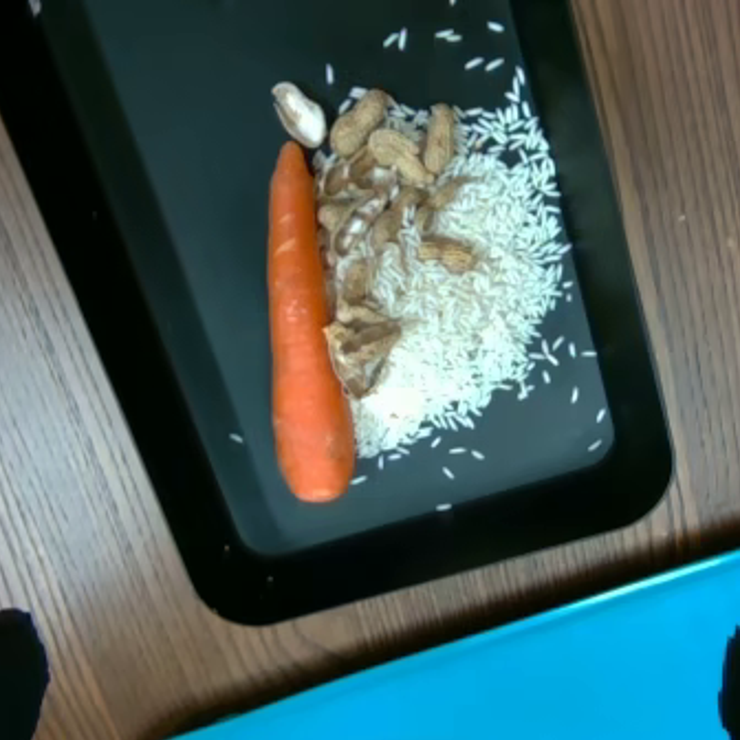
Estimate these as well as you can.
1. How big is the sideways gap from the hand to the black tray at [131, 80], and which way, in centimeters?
Estimate: 9.6 centimeters left.
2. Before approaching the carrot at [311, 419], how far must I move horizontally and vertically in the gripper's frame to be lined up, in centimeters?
It's 2.8 centimeters left and 5.3 centimeters down.
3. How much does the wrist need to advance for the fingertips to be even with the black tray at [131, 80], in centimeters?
22.1 centimeters along the approach axis.
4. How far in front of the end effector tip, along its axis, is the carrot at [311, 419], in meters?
Approx. 0.166 meters.
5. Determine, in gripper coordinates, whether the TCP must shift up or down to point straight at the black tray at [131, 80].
It's up.
